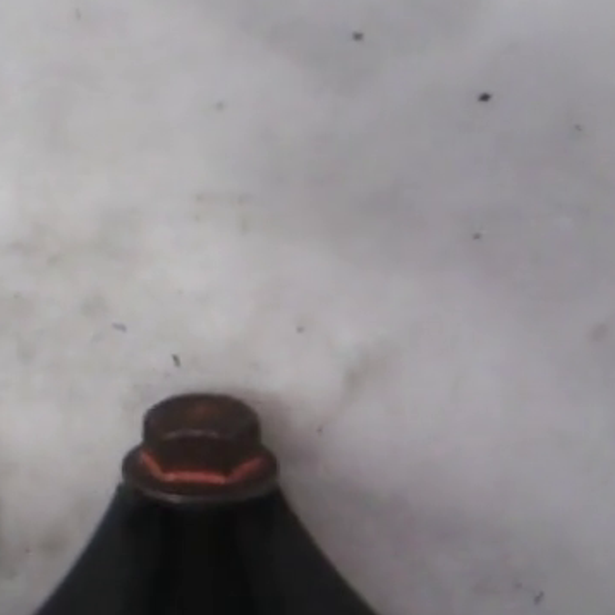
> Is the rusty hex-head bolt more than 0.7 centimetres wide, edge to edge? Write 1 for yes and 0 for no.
1
